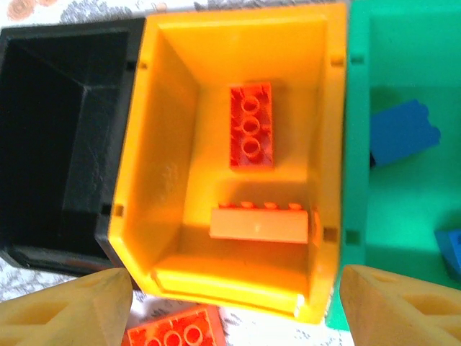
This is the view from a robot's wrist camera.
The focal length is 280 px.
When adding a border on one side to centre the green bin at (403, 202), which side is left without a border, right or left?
left
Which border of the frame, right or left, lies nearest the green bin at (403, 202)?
right
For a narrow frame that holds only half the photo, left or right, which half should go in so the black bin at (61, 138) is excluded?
right
